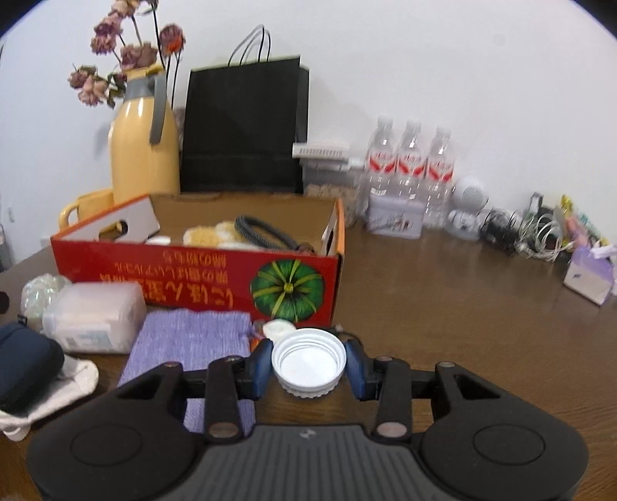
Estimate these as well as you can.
- please estimate depth for the spot at [471, 296]
Use inches. Roughly is fine. Just the number.
= 12
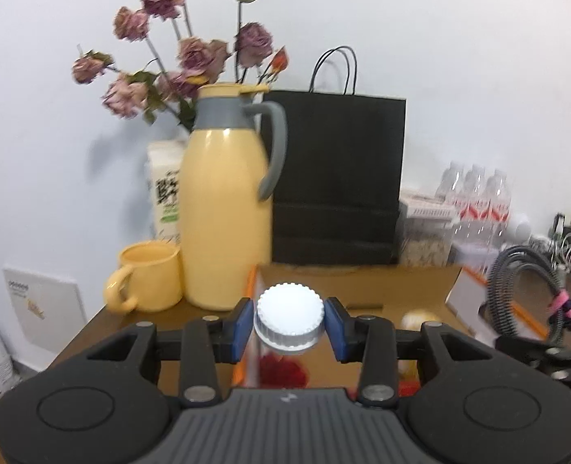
- please estimate depth for the spot at [224, 115]
Use inches. Roughly is fine. Just the number.
= 15
